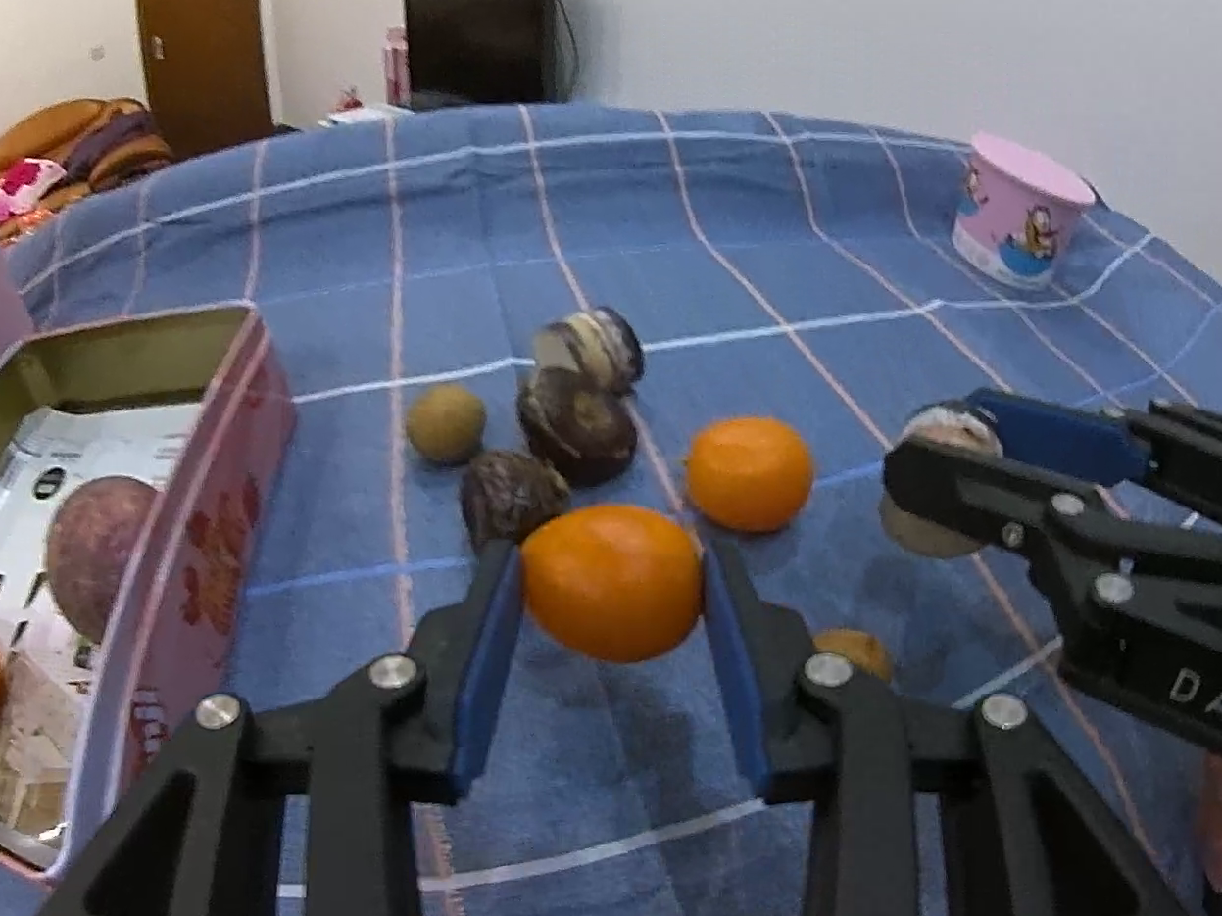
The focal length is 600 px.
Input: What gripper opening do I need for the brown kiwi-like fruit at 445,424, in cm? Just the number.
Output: 3
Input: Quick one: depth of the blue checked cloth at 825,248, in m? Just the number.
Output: 0.36
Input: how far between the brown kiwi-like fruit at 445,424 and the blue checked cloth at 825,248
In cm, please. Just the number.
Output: 28
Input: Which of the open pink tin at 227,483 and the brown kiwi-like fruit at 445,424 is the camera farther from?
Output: brown kiwi-like fruit
